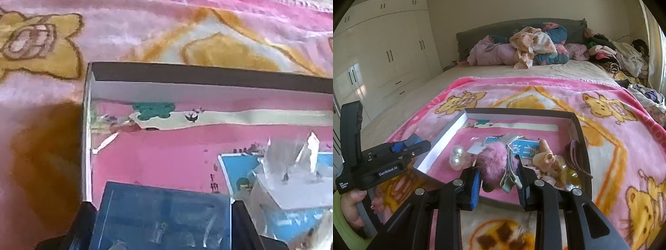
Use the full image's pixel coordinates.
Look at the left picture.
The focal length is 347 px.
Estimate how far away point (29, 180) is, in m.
0.21
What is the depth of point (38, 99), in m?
0.28
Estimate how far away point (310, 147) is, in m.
0.25
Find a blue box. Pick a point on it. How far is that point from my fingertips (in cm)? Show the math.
Where the fingertips would meet: pixel (159, 217), depth ≈ 13.1 cm
Blue box: pixel (161, 242), depth ≈ 9.6 cm
Forward = object depth - fingertip depth = 9.6 - 13.1 = -3.5 cm
Right of the fingertips ≈ 0.1 cm
Down from the fingertips ≈ -0.2 cm
Straight-line distance = √(forward² + right² + down²) = √((-3.5)² + 0.1² + (-0.2)²) = 3.5 cm
